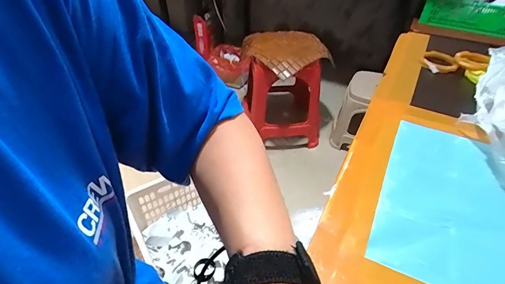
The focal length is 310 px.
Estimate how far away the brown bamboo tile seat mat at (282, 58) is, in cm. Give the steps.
Edges: (242, 55), (329, 51)
True size ≈ 35.6 cm
Size in the image = sqrt((329 - 242)^2 + (55 - 51)^2) = 87 px
Distance = focal length * true size / size in the image = 310 * 35.6 / 87 = 126.9 cm
